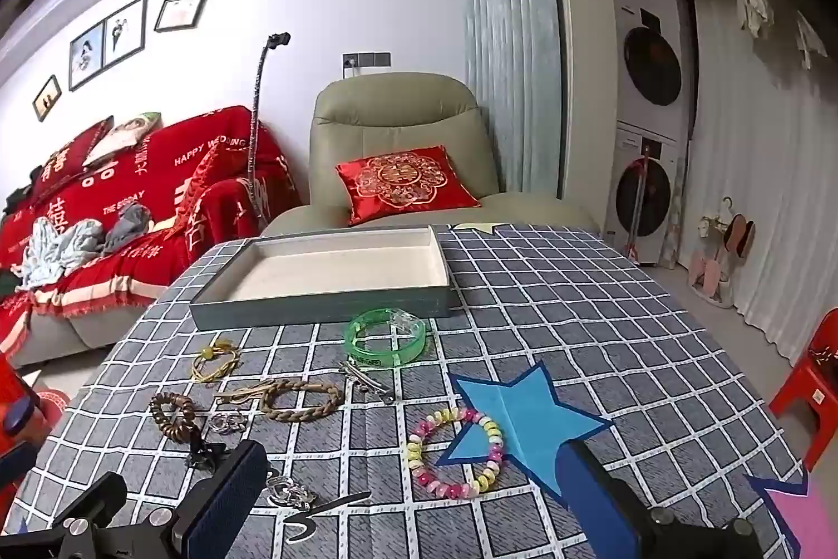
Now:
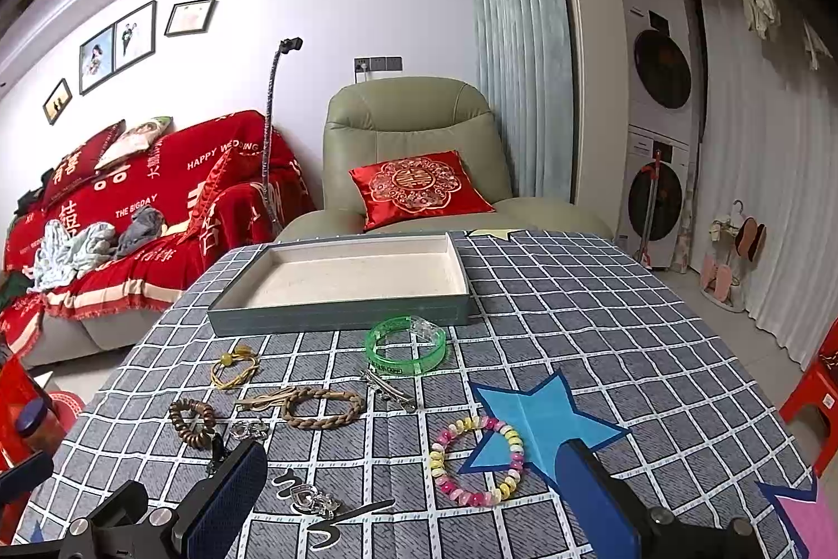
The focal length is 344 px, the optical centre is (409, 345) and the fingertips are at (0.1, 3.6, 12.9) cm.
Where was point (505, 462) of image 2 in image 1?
[484, 454]
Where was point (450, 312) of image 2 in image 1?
[431, 304]
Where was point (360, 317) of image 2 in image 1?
[340, 309]
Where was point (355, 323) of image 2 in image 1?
[335, 315]
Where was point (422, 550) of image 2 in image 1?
[398, 543]
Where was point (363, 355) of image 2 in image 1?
[342, 347]
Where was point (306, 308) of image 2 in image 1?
[287, 300]
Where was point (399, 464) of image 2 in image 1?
[376, 455]
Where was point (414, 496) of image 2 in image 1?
[391, 489]
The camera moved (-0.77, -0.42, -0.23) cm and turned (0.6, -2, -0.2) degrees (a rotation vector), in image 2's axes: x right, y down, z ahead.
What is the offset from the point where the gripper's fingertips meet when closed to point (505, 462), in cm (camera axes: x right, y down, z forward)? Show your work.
In image 1: (484, 454)
Lens distortion: small
Corrected for the turn = (484, 454) rotated by (-0.6, 2, 0.2) degrees = (497, 459)
Parallax in x = 497 - 505 = -8 px, too small to triangulate
Depth ≈ 21.3 cm
Right of the camera ≈ 6.4 cm
Down from the camera ≈ 7.8 cm
Offset = (right, down, depth) - fingertips = (6.4, 7.8, 21.3) - (0.1, 3.6, 12.9) = (6.3, 4.2, 8.4) cm
Between the fingers? no
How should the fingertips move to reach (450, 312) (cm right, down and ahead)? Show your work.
In image 1: (431, 304)
Lens distortion: small
Corrected for the turn = (431, 304) rotated by (-0.6, 2, 0.2) degrees = (443, 308)
Parallax in x = 443 - 450 = -7 px, too small to triangulate
Depth ≈ 34.0 cm
Right of the camera = (x - centre x) * depth / focal length = (450 - 409) * 34.0 / 344 = 4.1 cm
Down from the camera = (y - centre y) * depth / focal length = (312 - 345) * 34.0 / 344 = -3.3 cm
Offset = (right, down, depth) - fingertips = (4.1, -3.3, 34.0) - (0.1, 3.6, 12.9) = (4.0, -6.9, 21.1) cm
Between the fingers? no
